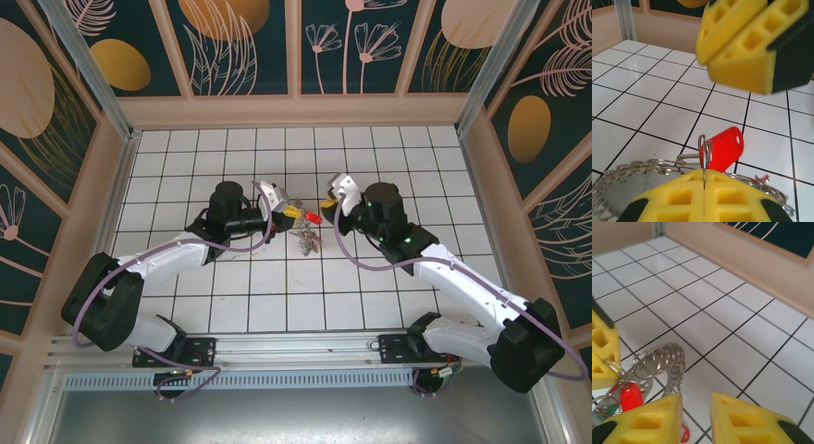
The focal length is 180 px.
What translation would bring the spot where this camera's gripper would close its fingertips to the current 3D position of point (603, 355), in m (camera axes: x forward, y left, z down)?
(0.026, 0.064, -0.020)

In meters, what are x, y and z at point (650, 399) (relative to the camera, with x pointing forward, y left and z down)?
(0.303, 0.088, 0.113)

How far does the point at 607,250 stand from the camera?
0.63 meters

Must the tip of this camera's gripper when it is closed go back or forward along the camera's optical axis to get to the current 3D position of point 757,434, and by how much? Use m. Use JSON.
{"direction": "back", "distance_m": 0.035}

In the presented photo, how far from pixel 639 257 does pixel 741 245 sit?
13.00 inches

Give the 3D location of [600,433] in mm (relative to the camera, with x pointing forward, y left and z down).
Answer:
(56, 33, 32)

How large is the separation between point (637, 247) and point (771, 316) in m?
0.52

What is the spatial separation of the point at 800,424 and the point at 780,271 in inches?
15.51

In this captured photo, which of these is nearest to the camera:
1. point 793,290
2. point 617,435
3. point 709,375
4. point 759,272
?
point 617,435

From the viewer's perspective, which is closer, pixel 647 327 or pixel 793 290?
pixel 647 327

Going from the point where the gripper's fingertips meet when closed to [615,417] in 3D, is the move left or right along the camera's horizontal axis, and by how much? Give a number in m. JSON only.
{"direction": "left", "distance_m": 0.029}

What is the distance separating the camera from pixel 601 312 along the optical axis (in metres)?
0.13

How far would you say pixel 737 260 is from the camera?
1.974 ft

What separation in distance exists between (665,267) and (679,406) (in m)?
0.56

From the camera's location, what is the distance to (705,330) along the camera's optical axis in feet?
1.38

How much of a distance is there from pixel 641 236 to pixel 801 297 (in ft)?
2.11

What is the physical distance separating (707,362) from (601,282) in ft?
1.23

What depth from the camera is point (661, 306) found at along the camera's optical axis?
45.5 cm

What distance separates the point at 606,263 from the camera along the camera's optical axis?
552 mm

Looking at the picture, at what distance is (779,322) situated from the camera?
46.9 centimetres

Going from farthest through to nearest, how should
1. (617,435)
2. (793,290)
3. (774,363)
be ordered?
(793,290) → (774,363) → (617,435)

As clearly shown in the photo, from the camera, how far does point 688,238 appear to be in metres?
0.70

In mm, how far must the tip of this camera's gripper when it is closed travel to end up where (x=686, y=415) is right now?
226

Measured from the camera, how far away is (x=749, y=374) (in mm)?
360

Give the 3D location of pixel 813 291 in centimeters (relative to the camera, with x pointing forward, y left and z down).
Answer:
(49.1, -28.9, -10.8)

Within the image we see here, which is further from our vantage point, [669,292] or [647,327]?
[669,292]

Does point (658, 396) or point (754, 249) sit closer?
point (658, 396)
